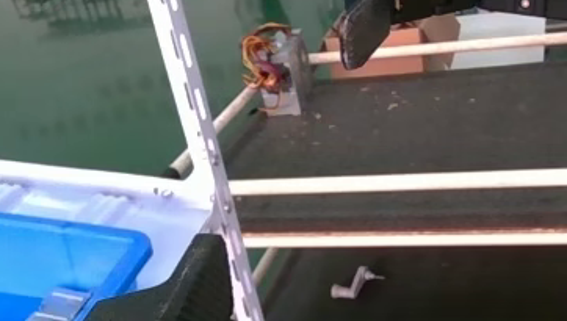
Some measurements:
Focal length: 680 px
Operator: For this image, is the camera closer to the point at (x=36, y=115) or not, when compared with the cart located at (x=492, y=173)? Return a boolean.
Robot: False
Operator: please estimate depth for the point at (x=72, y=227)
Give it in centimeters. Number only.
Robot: 54.9
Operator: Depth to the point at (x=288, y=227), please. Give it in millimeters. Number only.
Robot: 1258
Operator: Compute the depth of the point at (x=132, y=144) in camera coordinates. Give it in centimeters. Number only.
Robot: 387.0
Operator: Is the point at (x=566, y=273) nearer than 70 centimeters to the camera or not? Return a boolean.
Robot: False
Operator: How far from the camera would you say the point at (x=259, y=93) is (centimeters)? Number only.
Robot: 164.2
